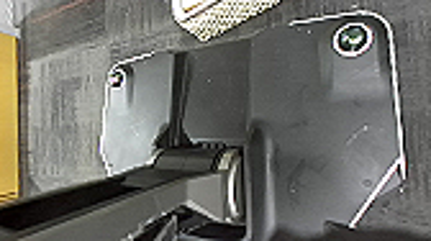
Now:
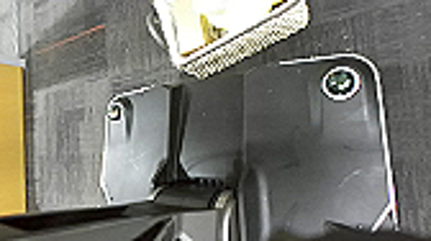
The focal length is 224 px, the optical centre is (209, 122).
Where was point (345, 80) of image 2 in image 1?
[357, 36]
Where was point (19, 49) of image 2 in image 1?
[14, 19]
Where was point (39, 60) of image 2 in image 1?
[35, 29]
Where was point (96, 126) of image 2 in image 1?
[93, 95]
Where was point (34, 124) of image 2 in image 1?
[29, 95]
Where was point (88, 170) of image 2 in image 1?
[84, 139]
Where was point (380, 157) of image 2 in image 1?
[391, 112]
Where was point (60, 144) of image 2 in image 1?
[55, 115]
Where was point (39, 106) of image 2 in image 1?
[34, 76]
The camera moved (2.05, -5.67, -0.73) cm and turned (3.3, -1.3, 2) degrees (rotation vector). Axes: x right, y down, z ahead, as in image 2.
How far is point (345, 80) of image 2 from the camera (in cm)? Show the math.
Same point in image 1: (357, 36)
Lens distortion: small
With the camera's turn undone = (357, 36) rotated by (-3.3, 1.3, -2) degrees = (358, 44)
Parallax in y = 44 − 80 = -36 px
Pixels from centre = 44 − 122 = -78 px
Depth = (focal length × move down − pixels from centre × move ahead) / parallax = (224 × (-5.67) − (-78) × (-0.73)) / (-36) = (-1270.08 − 56.94) / (-36) = -1327.02 / (-36) = 36.9 cm
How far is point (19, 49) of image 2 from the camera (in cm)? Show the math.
Same point in image 1: (14, 19)
Lens distortion: small
With the camera's turn undone = (14, 19) rotated by (-3.3, 1.3, -2) degrees = (24, 42)
Parallax in y = 42 − 49 = -7 px, too small to triangulate
Estimated depth ≈ 141.2 cm
